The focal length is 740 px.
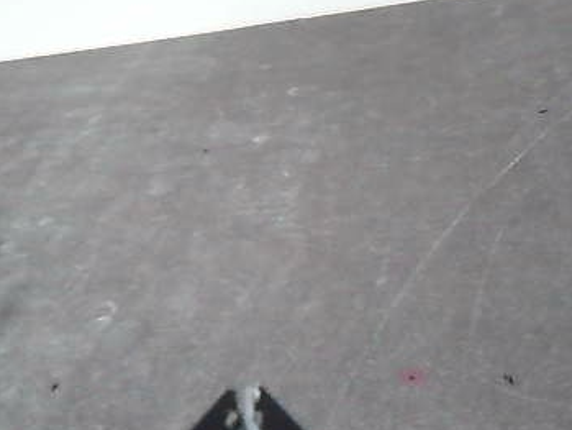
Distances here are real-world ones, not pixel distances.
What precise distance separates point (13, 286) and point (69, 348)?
0.077m

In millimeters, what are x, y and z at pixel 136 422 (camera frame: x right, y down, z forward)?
(-62, 87, 300)

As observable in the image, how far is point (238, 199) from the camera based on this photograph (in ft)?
1.492

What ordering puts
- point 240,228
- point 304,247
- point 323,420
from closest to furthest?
point 323,420 → point 304,247 → point 240,228

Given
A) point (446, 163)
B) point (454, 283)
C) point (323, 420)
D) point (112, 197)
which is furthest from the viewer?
point (112, 197)

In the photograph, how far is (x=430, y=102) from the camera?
0.534m

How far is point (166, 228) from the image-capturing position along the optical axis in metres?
0.438

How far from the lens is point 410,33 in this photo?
67.0cm

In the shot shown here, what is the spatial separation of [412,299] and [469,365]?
51 millimetres

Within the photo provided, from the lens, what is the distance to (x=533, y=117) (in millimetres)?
490

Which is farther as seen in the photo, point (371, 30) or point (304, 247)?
point (371, 30)

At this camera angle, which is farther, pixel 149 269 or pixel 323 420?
pixel 149 269

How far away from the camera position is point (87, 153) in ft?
1.816

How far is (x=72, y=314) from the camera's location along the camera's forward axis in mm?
375

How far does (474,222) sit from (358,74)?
245mm

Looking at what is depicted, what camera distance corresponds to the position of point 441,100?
53.4 cm

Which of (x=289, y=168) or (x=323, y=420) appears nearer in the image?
(x=323, y=420)

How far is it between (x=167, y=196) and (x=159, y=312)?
12.5cm

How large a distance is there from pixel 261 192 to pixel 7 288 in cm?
16.0

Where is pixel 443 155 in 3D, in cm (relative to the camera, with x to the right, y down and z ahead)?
(9.6, -3.6, 46.3)

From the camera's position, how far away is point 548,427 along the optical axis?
27.0 cm

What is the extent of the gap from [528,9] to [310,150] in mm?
296

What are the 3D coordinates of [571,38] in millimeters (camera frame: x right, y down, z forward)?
(219, -135, 595)
